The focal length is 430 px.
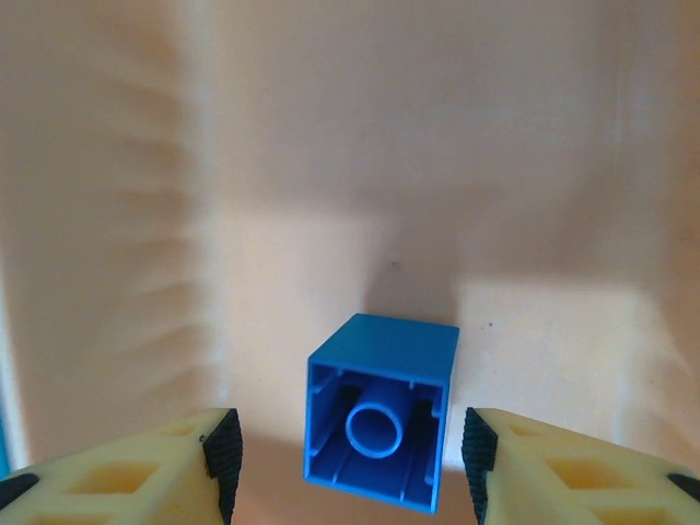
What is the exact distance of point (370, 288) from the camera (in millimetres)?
134

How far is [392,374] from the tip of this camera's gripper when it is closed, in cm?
1.5

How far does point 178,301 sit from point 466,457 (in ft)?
0.324

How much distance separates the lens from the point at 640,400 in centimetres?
11.6

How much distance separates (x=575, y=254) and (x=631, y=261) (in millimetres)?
14

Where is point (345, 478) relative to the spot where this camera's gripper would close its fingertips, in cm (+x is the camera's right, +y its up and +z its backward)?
(-0.2, -1.4, -0.7)

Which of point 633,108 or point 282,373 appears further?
point 282,373

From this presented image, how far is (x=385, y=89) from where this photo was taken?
0.123 metres

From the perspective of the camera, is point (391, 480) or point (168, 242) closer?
point (391, 480)

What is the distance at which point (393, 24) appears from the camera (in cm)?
11.9

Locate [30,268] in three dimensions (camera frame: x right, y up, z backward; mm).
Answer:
(-75, 0, -99)

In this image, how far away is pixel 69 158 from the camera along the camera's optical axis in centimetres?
10.4

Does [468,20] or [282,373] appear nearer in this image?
[468,20]

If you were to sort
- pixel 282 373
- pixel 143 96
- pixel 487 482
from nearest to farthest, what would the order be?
pixel 487 482 < pixel 143 96 < pixel 282 373

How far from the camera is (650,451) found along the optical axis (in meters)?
0.116

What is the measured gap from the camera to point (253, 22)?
13.1 cm

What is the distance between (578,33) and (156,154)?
12.0 cm

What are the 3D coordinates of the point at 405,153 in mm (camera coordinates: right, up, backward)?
(16, 33, -124)

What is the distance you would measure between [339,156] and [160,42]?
0.206ft

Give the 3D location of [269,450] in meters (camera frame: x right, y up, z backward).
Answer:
(-0.029, -0.066, -0.156)

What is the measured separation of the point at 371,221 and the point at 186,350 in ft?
0.249

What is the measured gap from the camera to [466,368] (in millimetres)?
129

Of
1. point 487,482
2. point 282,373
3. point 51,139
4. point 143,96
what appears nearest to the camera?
point 487,482

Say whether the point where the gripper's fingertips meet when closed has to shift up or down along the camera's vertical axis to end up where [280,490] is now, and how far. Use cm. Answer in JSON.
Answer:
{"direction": "down", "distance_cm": 4.7}

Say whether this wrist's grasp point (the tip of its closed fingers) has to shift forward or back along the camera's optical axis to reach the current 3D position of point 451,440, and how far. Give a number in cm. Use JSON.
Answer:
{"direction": "forward", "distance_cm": 4.1}

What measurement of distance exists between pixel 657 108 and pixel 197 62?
13.0 centimetres

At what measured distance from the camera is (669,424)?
0.114m
